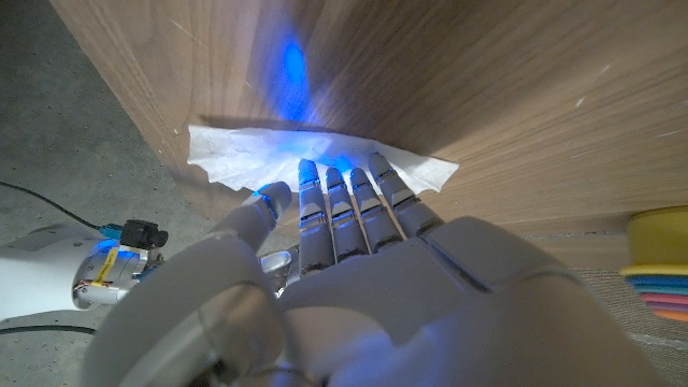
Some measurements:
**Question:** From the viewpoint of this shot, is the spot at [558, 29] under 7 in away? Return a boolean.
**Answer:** true

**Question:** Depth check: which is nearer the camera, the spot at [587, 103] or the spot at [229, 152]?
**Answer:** spot at [587, 103]

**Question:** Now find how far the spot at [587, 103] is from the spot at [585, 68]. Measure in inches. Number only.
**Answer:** 0.9

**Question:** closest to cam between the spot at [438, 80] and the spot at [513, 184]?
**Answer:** spot at [438, 80]

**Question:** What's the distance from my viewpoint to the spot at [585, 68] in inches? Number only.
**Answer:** 3.6

